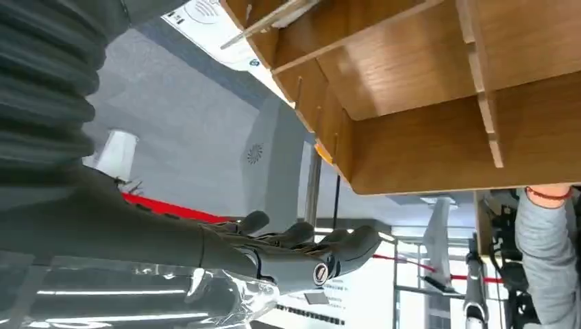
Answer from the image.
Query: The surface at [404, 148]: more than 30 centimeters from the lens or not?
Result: No
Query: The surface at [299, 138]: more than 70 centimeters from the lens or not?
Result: Yes
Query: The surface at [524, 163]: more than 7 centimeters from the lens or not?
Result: Yes
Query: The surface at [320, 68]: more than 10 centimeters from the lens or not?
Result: Yes
